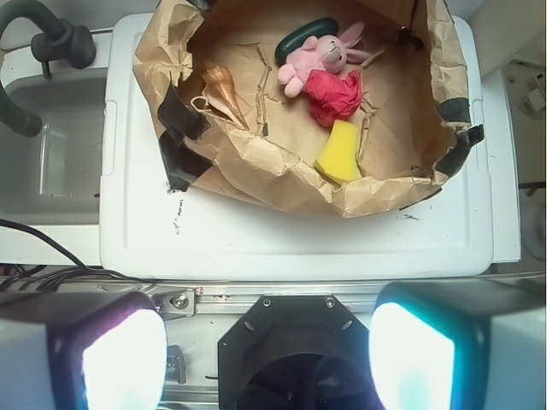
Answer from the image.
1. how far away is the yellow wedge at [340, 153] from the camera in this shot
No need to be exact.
26 centimeters
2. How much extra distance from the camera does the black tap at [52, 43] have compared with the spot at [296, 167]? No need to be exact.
8 centimeters
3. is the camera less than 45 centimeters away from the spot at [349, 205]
yep
